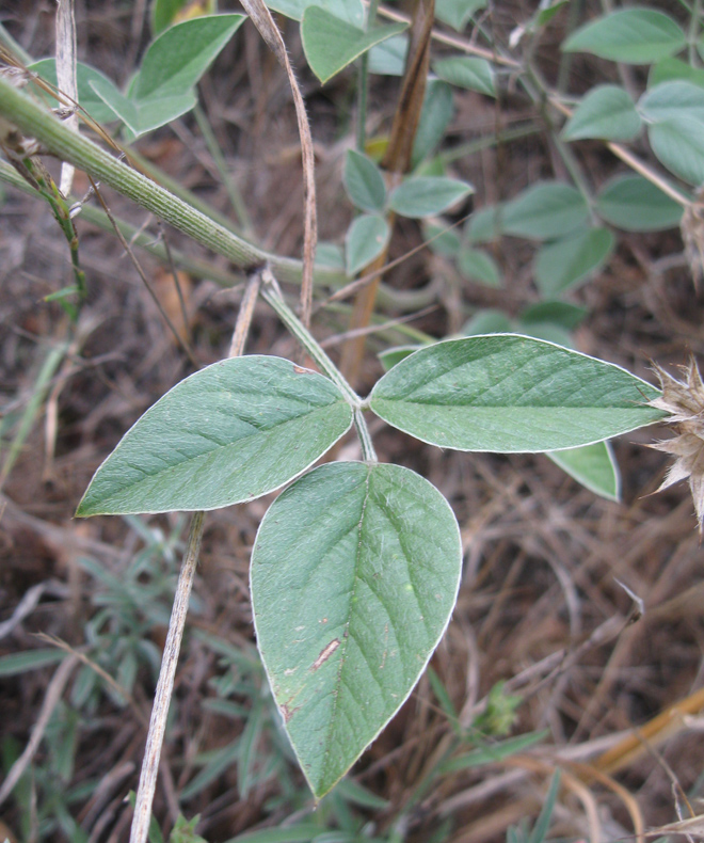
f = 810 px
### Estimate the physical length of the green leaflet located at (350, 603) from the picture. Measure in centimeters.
Approx. 4.3 cm.

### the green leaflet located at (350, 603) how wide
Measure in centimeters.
Approx. 2.6 cm.

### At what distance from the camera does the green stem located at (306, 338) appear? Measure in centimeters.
Approx. 13.2 cm.

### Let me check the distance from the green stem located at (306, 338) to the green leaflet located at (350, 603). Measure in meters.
Approx. 0.046 m.

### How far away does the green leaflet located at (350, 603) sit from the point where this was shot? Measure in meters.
Approx. 0.106 m.

